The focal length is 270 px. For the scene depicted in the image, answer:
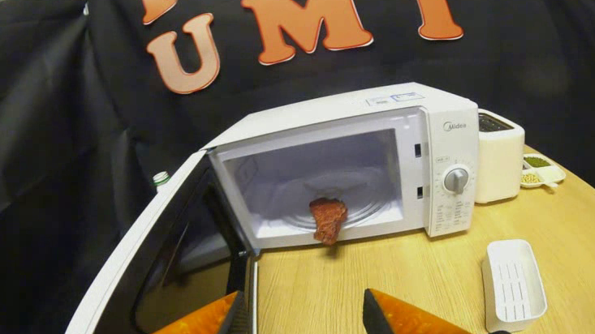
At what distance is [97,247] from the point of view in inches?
28.57

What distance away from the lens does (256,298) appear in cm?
36.0

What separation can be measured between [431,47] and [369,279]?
74.5 cm

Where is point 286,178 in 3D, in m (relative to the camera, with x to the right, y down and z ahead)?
(-0.027, 0.032, 0.641)

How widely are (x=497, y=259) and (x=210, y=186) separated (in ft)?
1.383

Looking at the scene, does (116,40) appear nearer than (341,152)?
No

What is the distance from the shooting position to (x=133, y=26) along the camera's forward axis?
2.404 feet

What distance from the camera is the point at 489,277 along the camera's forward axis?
9.99 inches

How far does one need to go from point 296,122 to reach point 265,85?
0.486m

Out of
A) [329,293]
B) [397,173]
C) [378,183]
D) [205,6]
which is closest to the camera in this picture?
[329,293]

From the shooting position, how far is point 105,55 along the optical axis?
0.779 meters

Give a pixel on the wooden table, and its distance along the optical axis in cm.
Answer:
(325, 322), 29.4 cm

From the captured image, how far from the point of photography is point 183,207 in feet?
0.865

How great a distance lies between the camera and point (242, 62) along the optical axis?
0.775 metres

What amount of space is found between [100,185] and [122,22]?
0.744 m

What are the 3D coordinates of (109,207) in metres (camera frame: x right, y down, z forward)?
(-0.722, 0.163, 0.821)

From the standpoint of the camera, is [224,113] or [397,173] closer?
[397,173]

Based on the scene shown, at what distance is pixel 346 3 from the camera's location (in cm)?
63.3
